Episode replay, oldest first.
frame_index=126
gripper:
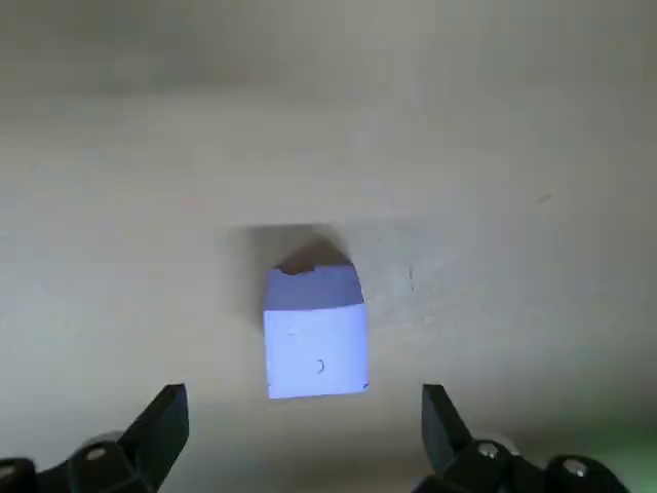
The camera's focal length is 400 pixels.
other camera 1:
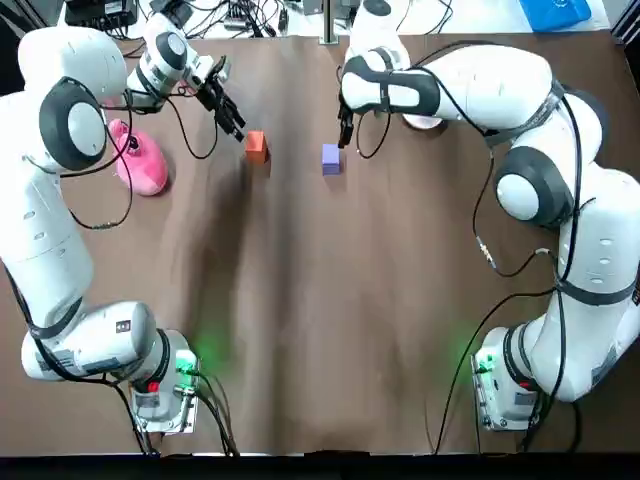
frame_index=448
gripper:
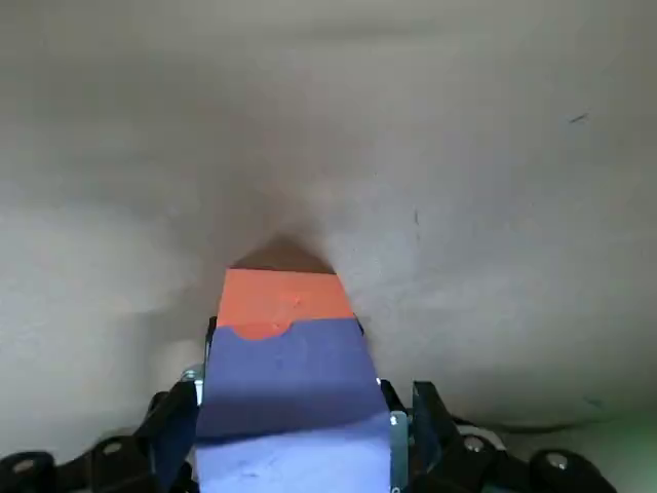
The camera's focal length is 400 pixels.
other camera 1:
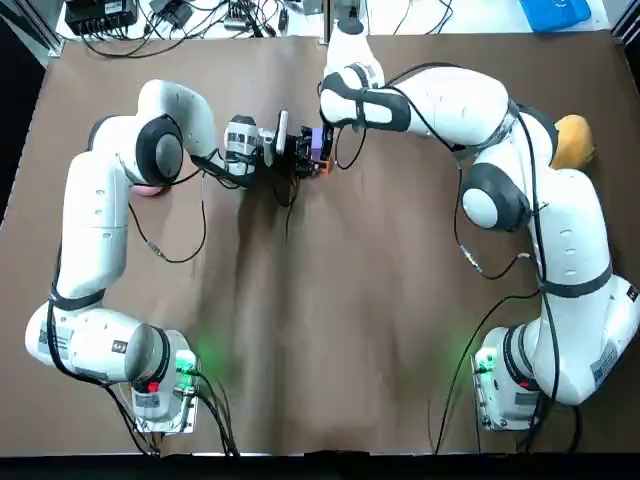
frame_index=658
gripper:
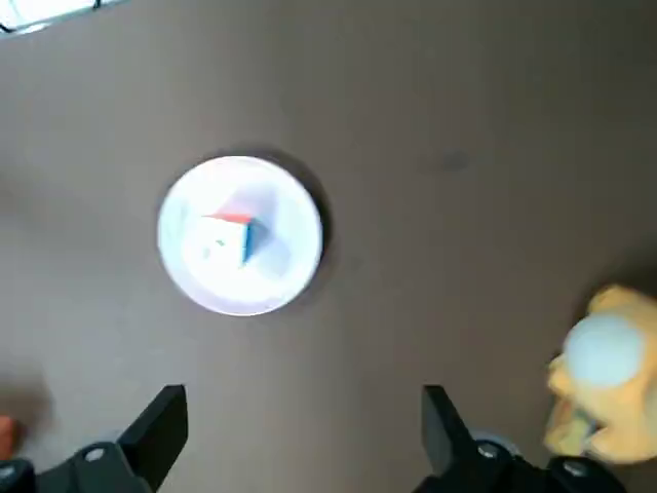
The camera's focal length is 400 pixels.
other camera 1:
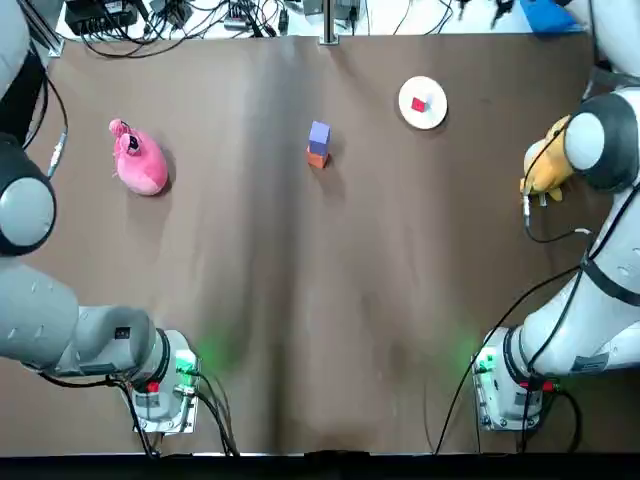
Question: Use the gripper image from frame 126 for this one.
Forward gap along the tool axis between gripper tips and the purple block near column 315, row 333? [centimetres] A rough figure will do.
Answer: ~6 cm

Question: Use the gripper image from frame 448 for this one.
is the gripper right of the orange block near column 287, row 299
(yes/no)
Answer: yes

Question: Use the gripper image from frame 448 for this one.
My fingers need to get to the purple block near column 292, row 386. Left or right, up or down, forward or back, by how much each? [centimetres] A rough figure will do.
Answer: left 0 cm / up 1 cm / back 2 cm

